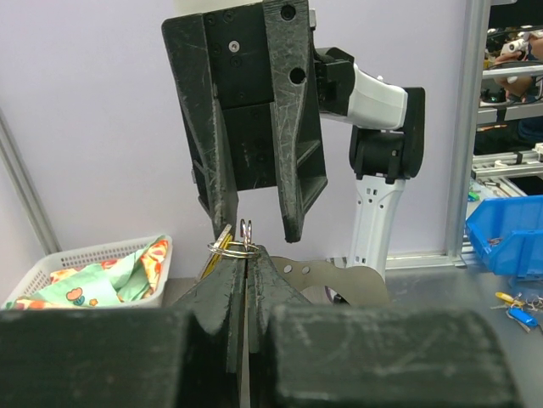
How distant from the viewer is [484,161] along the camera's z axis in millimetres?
1317

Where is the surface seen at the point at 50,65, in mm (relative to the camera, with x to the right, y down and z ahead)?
(-478, -299, 763)

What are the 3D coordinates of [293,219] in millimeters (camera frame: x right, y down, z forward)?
(9, 6, 149)

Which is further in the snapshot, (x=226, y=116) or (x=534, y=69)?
(x=534, y=69)

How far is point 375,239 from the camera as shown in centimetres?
55.2

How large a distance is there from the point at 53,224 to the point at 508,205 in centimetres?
113.0

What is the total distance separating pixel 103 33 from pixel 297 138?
2.427ft

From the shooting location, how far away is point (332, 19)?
70.1cm

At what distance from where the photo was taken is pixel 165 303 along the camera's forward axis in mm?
860

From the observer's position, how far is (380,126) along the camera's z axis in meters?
0.487

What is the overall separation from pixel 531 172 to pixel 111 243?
130.9 centimetres

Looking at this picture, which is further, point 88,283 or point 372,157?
point 88,283

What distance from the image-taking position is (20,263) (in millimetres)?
863

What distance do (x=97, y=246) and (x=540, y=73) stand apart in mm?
1122

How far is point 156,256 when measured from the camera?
2.656 feet

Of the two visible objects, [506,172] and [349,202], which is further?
[506,172]

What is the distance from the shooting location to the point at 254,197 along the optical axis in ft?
2.850
